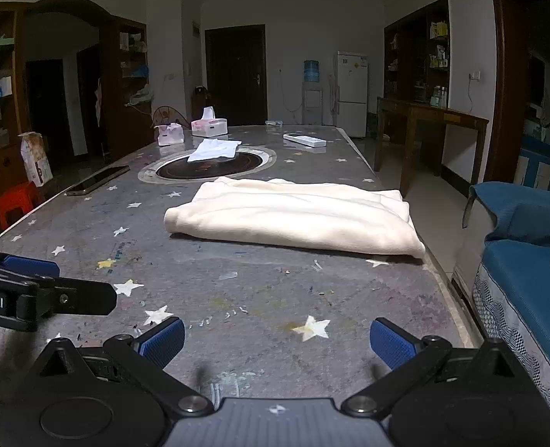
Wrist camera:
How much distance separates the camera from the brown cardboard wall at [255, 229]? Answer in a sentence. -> I can't tell, because I don't see any brown cardboard wall.
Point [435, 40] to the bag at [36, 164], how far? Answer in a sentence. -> I get 4.144 m.
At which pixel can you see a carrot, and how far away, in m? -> I don't see the carrot anywhere in the frame.
